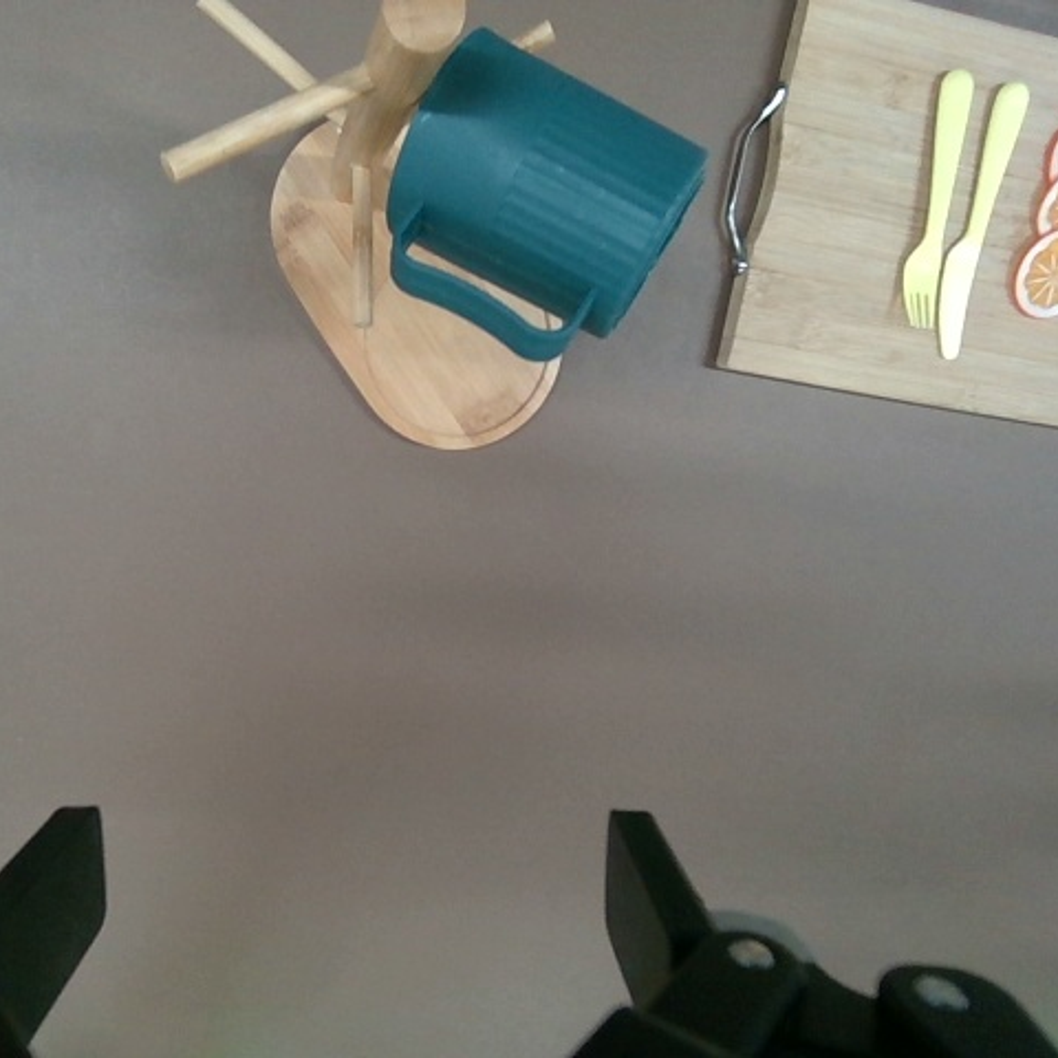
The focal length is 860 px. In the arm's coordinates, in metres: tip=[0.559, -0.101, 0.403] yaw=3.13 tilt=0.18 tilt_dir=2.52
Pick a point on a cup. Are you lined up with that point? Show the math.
Cup: pixel (530, 181)
Going straight down, the gripper lands at: (302, 518)
Offset right in the image ~ 0.079 m
Offset up in the image ~ 0.158 m
Image right, in the arm's axes = (cos(yaw), sin(yaw)) = (cos(3.13), sin(3.13)) = (-1.000, 0.012)
Image up, in the arm's axes = (-sin(yaw), cos(yaw)) = (-0.012, -1.000)
Move = offset right * image right + offset up * image up = 0.079 * (-1.000, 0.012) + 0.158 * (-0.012, -1.000) = (-0.081, -0.157) m
Goal = tip + move = (0.559, -0.101) + (-0.081, -0.157) = (0.478, -0.258) m
Distance to move = sqrt((-0.081)**2 + (-0.157)**2) = 0.177 m
Lined up (within 0.02 m)? 0.177 >= 0.02, so no
